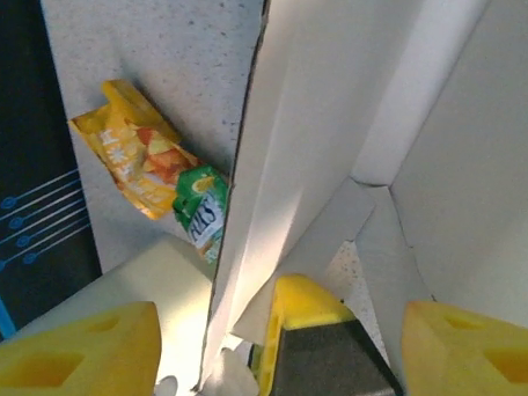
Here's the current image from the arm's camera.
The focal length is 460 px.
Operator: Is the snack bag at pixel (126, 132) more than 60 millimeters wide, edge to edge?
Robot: yes
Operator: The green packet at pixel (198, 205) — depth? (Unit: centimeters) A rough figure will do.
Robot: approx. 39 centimeters
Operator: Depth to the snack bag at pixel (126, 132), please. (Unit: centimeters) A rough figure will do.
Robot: approx. 40 centimeters
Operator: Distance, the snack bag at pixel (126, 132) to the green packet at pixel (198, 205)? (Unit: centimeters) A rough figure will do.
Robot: approx. 9 centimeters
